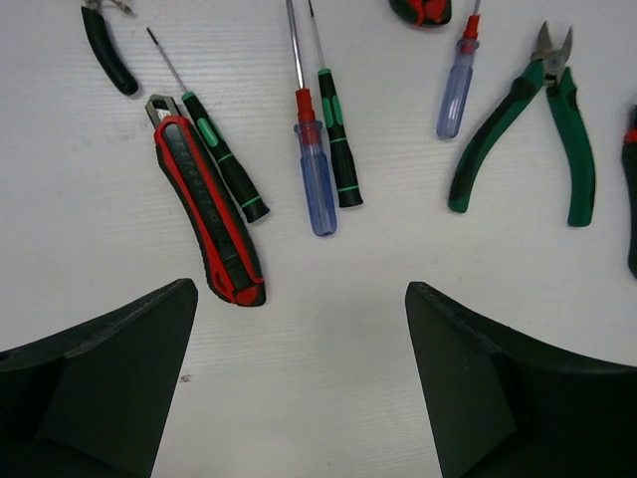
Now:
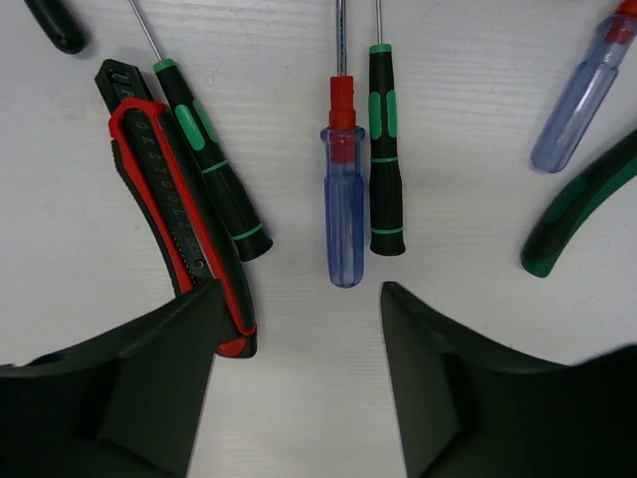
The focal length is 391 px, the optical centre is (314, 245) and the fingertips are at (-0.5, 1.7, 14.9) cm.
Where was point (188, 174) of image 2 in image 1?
[208, 164]
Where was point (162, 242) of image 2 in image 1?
[192, 215]
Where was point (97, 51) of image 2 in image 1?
[144, 93]
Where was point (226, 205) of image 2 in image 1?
[235, 182]
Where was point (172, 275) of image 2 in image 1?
[200, 241]
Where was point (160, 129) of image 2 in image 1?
[188, 135]
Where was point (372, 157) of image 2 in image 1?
[330, 140]
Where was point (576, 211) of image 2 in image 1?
[471, 161]
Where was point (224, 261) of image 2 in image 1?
[237, 225]
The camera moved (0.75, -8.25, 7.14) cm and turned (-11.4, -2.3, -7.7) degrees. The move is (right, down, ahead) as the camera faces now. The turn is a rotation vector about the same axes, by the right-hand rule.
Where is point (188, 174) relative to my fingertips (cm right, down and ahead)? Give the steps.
Same point in image 1: (208, 164)
Lens distortion: small
With the camera's turn undone = (208, 164) rotated by (11.4, 2.3, 7.7) degrees = (236, 66)
Parallax in y = 66 - 174 = -108 px
Pixels from centre = 66 - 245 = -179 px
Depth = (focal length * move down - pixels from centre * move ahead) / parallax = (391 * (-8.25) - (-179) * 7.14) / (-108) = (-3225.75 - (-1278.06)) / (-108) = -1947.69 / (-108) = 18.0 cm
Right of the camera = (x - centre x) * depth / focal length = (188 - 314) * 18.0 / 391 = -5.8 cm
Down from the camera = (y - centre y) * depth / focal length = (174 - 245) * 18.0 / 391 = -3.3 cm
From the fingertips = (right, down, depth) - fingertips = (-5.8, -3.3, 18.0) - (-0.5, 1.7, 14.9) = (-5.3, -5.0, 3.1) cm
Would the fingertips close on that exact spot? no
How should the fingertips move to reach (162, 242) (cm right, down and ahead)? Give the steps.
Same point in image 1: (192, 215)
Lens distortion: small
With the camera's turn undone = (192, 215) rotated by (11.4, 2.3, 7.7) degrees = (215, 120)
Parallax in y = 120 - 242 = -122 px
Pixels from centre = 120 - 245 = -125 px
Depth = (focal length * move down - pixels from centre * move ahead) / parallax = (391 * (-8.25) - (-125) * 7.14) / (-122) = (-3225.75 - (-892.5)) / (-122) = -2333.25 / (-122) = 19.1 cm
Right of the camera = (x - centre x) * depth / focal length = (162 - 314) * 19.1 / 391 = -7.4 cm
Down from the camera = (y - centre y) * depth / focal length = (242 - 245) * 19.1 / 391 = -0.1 cm
From the fingertips = (right, down, depth) - fingertips = (-7.4, -0.1, 19.1) - (-0.5, 1.7, 14.9) = (-6.9, -1.8, 4.2) cm
Would the fingertips close on that exact spot? no
